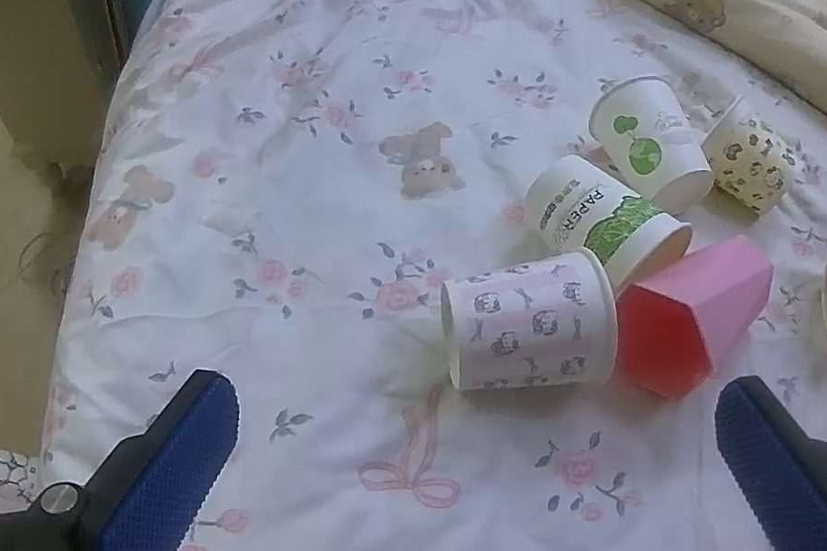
camera range to the pink-patterned paper cup @ [535, 321]: 245 mm.
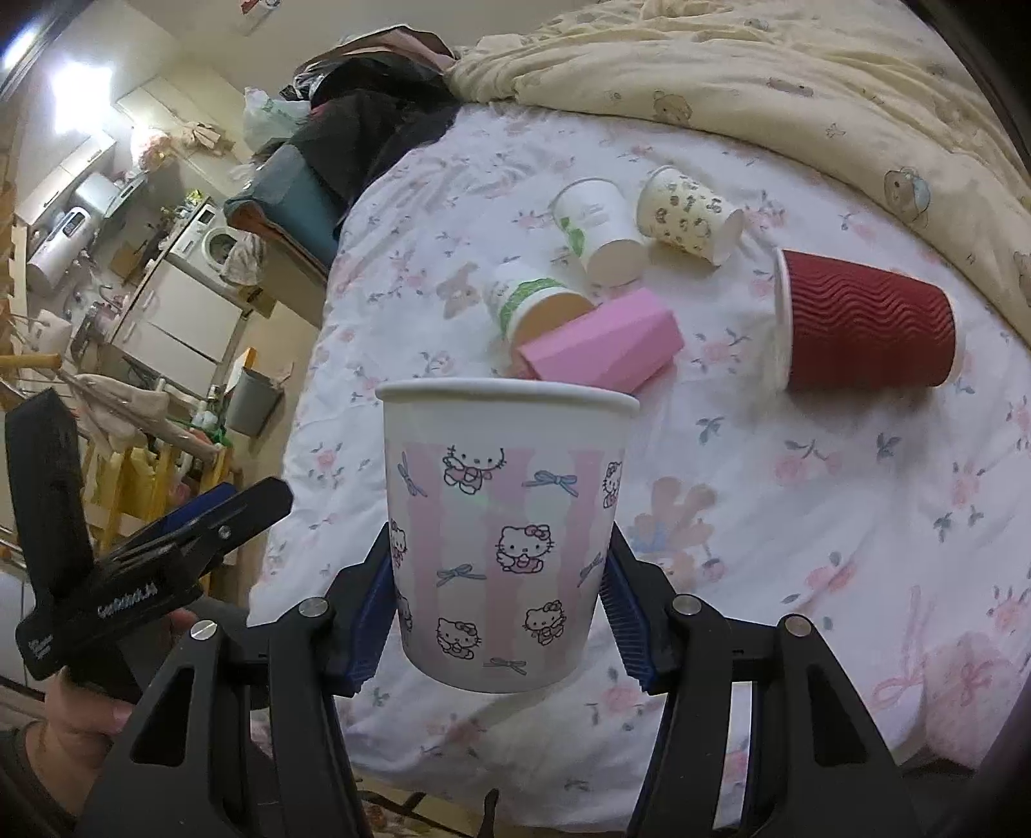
camera range to the Hello Kitty cup @ [502, 472]: 77 mm.
